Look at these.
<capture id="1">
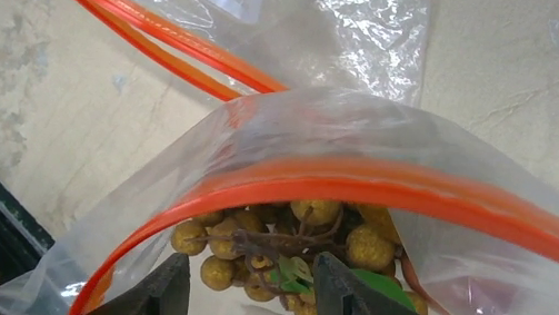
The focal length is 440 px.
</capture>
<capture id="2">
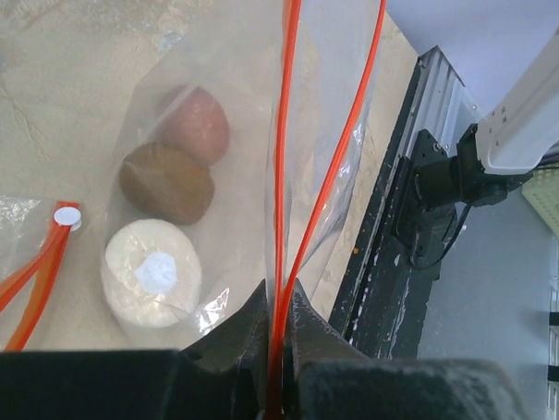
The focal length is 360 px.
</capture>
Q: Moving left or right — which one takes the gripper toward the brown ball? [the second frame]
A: Left
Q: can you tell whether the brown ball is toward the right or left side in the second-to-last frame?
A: Right
